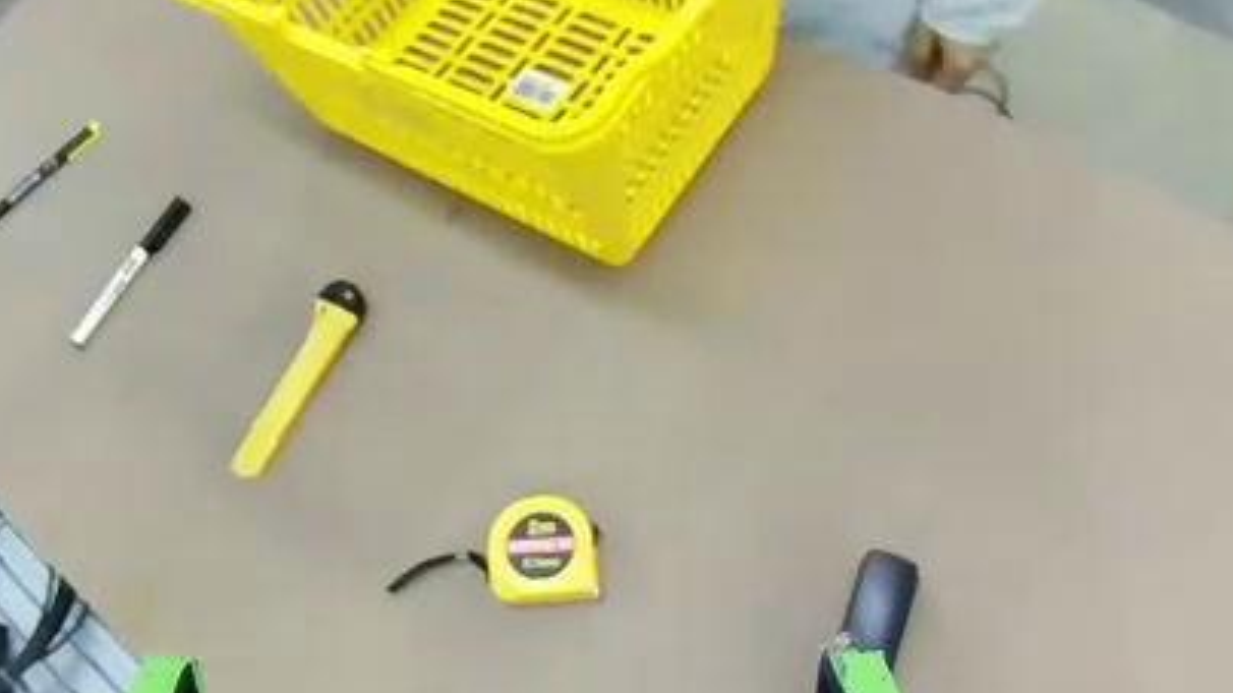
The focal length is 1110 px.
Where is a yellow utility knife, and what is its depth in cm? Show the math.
Pixel: (294, 377)
Opposite edges: (250, 478), (353, 284)
Size in the image = sqrt((353 - 250)^2 + (478 - 284)^2) = 220 px
Physical size: about 14.2 cm
Depth = focal length * physical size / size in the image = 1110 * 14.2 / 220 = 71.6 cm
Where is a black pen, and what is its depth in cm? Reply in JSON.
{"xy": [38, 178], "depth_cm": 88.9}
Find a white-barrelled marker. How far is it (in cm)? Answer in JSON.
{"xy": [129, 270], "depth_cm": 80.0}
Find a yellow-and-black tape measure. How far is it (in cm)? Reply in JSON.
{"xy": [532, 547], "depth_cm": 60.1}
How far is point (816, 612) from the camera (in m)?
0.563
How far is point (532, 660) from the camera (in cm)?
59.4
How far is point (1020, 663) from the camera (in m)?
0.518
